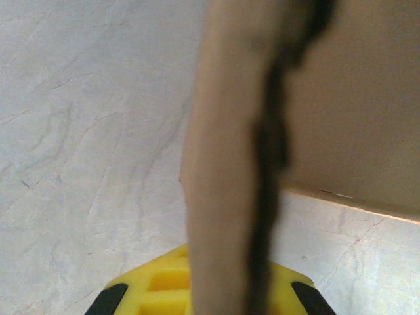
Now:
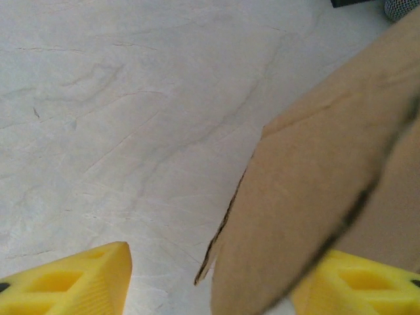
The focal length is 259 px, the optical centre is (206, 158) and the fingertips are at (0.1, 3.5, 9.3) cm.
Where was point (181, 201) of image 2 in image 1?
[178, 205]
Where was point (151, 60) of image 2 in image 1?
[93, 85]
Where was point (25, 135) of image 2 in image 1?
[26, 207]
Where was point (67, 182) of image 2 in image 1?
[77, 231]
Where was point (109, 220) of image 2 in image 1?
[126, 248]
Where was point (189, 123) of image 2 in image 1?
[153, 128]
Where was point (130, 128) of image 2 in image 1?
[105, 159]
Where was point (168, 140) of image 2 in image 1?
[142, 154]
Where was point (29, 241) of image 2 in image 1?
[74, 290]
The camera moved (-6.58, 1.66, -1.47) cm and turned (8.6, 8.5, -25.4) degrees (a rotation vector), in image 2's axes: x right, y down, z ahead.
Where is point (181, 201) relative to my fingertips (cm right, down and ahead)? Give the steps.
Match in image 1: (178, 205)
Lens distortion: small
With the camera's turn undone = (178, 205) rotated by (-8.6, -8.5, 25.4) degrees = (110, 221)
Parallax in x = 110 - 181 = -71 px
Pixels from centre = 110 - 206 = -96 px
Depth = (focal length × move right - pixels from centre × move ahead) / parallax = (259 × (-6.58) - (-96) × (-1.47)) / (-71) = (-1704.22 - 141.12) / (-71) = -1845.34 / (-71) = 26.0 cm
Right of the camera = (x - centre x) × depth / focal length = (181 - 206) × 26.0 / 259 = -2.5 cm
Down from the camera = (y - centre y) × depth / focal length = (201 - 158) × 26.0 / 259 = 4.3 cm
From the fingertips = (right, down, depth) - fingertips = (-2.5, 4.3, 26.0) - (0.1, 3.5, 9.3) = (-2.6, 0.8, 16.7) cm
If I closed now, would that point be between the fingertips? no
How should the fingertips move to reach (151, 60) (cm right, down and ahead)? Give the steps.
Match in image 1: (93, 85)
Lens distortion: small
With the camera's turn undone = (93, 85) rotated by (-8.6, -8.5, 25.4) degrees = (88, 71)
Parallax in x = 88 - 151 = -63 px
Pixels from centre = 88 - 206 = -118 px
Depth = (focal length × move right - pixels from centre × move ahead) / parallax = (259 × (-6.58) - (-118) × (-1.47)) / (-63) = (-1704.22 - 173.46) / (-63) = -1877.68 / (-63) = 29.8 cm
Right of the camera ≈ -6.3 cm
Down from the camera ≈ -11.4 cm
From the fingertips = (right, down, depth) - fingertips = (-6.3, -11.4, 29.8) - (0.1, 3.5, 9.3) = (-6.4, -14.9, 20.5) cm
If I closed now, would that point be between the fingertips? no
